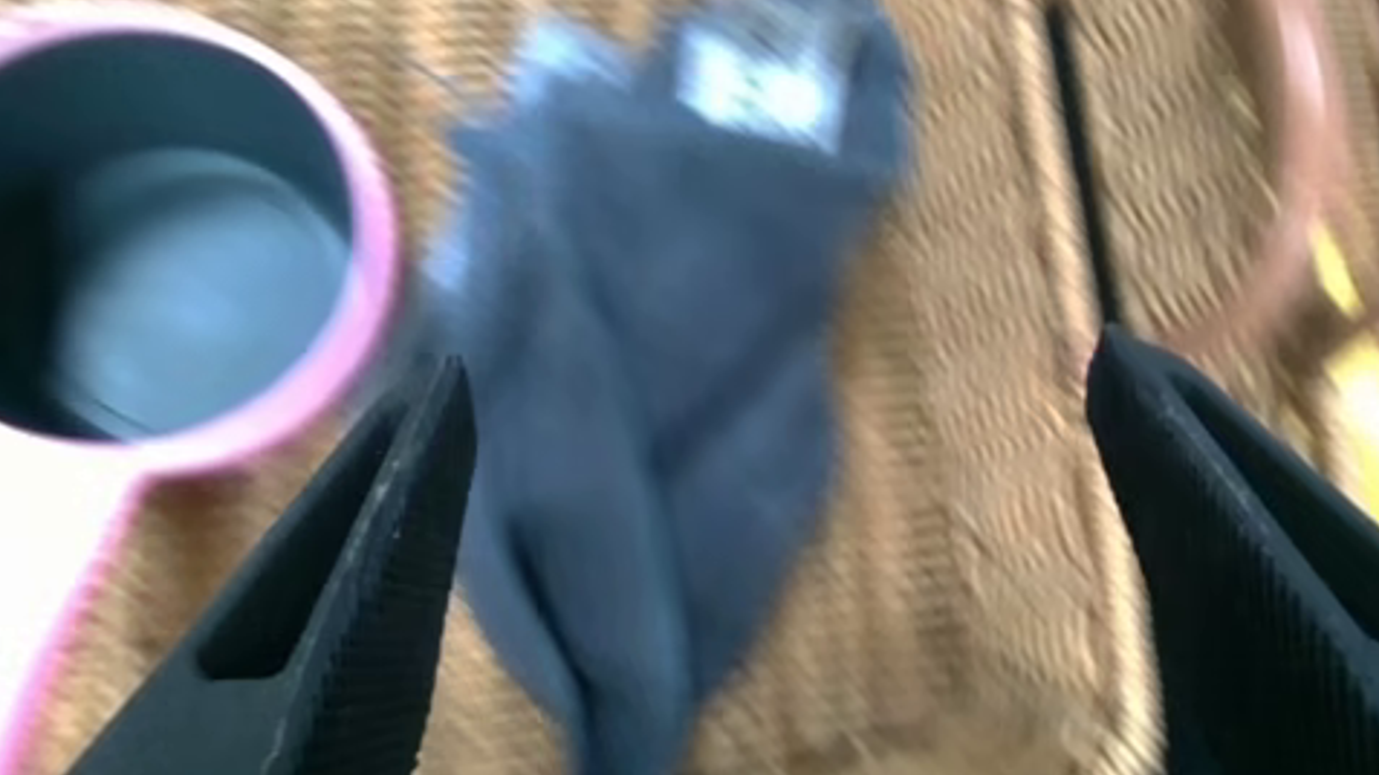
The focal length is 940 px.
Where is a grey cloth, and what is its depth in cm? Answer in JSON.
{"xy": [663, 386], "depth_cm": 18.1}
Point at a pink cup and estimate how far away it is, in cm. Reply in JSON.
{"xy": [117, 221], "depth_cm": 21.9}
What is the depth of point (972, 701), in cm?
25.5
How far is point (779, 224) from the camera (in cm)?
17.9
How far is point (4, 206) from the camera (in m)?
0.20
